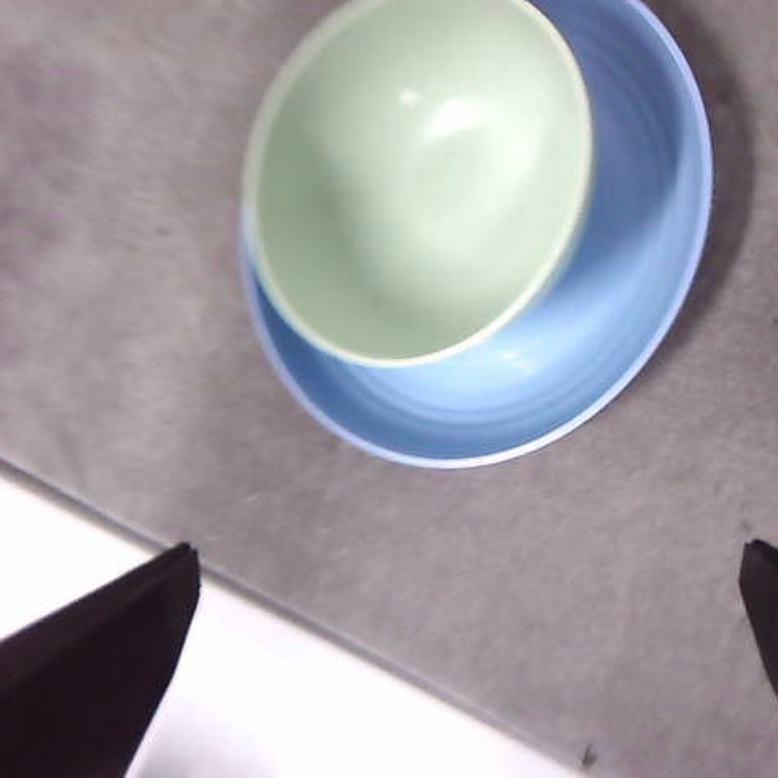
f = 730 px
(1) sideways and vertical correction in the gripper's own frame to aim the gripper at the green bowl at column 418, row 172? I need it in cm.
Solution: Left by 2.2 cm and up by 4.5 cm.
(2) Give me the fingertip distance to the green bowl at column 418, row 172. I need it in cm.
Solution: Roughly 22.9 cm.
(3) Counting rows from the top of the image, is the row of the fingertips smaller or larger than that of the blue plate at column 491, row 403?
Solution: Larger.
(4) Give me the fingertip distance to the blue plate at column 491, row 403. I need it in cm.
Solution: Roughly 17.2 cm.
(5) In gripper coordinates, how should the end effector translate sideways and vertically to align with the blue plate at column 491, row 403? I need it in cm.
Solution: Right by 0.8 cm and down by 3.9 cm.
